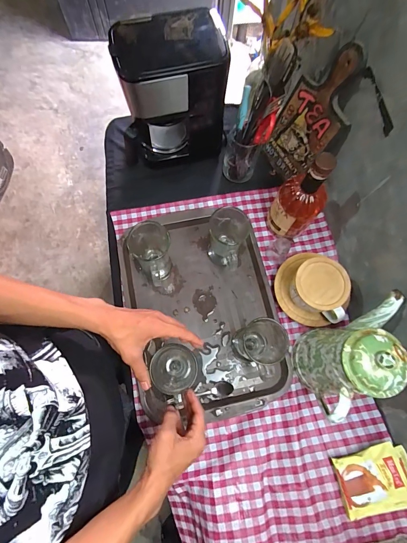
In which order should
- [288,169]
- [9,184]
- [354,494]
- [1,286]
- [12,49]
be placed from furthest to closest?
[12,49] > [9,184] > [288,169] > [354,494] > [1,286]

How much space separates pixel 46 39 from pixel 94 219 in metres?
1.046

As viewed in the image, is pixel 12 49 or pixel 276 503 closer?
pixel 276 503

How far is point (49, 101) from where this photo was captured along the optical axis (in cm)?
147.2

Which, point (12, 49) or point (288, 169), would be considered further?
point (12, 49)

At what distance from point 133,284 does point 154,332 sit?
0.231 metres

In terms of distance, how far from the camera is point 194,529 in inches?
21.07

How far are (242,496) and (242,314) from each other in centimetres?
31.7

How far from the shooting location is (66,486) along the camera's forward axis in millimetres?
322

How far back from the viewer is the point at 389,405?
0.534 meters

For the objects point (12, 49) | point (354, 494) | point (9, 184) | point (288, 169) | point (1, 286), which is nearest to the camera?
point (1, 286)

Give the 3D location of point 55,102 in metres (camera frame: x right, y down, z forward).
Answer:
(-0.758, -0.866, 1.507)

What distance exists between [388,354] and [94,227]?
1.263 m

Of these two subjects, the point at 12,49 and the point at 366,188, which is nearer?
the point at 366,188

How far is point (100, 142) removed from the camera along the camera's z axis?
4.706 ft

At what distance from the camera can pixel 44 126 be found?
145.8 centimetres

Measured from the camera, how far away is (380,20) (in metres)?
0.440

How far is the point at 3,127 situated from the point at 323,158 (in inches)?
62.26

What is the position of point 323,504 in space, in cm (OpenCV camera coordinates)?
(20.4, 39.6, 50.0)

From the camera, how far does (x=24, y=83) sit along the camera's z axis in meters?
1.429

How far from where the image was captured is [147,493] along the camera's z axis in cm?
36.5

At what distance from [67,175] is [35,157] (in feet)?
0.603

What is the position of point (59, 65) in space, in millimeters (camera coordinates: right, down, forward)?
(-741, -1063, 1515)
